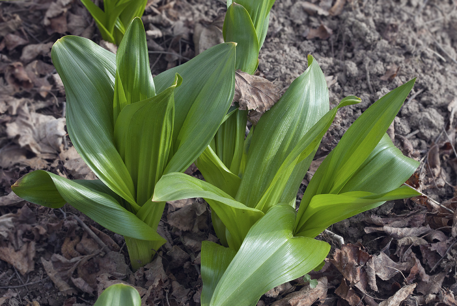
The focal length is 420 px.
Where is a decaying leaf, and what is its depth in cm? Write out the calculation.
Position in the image: (37, 132)
Endpoints: (6, 123), (61, 142)
Apparent span = √((61 − 6)² + (142 − 123)²) = 58 px
Physical span ≈ 7.3 cm
Depth = focal length × physical span / apparent span = 420 × 7.3 / 58 = 52.9 cm
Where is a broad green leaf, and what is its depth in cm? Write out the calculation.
Position in the image: (92, 108)
Endpoints: (72, 36), (135, 208)
Apparent span = √((135 − 72)² + (208 − 36)²) = 183 px
Physical span ≈ 15.9 cm
Depth = focal length × physical span / apparent span = 420 × 15.9 / 183 = 36.5 cm
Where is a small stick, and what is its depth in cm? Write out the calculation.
Position in the image: (91, 234)
Endpoints: (72, 214), (109, 251)
Apparent span = √((109 − 72)² + (251 − 214)²) = 52 px
Physical span ≈ 5.7 cm
Depth = focal length × physical span / apparent span = 420 × 5.7 / 52 = 46.0 cm
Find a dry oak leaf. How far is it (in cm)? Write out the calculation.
Position in the image: (254, 93)
Endpoints: (235, 80), (274, 104)
Apparent span = √((274 − 235)² + (104 − 80)²) = 46 px
Physical span ≈ 4.6 cm
Depth = focal length × physical span / apparent span = 420 × 4.6 / 46 = 42.0 cm
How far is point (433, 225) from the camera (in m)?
0.456
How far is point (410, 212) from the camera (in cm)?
46.1
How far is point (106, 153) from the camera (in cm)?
35.7
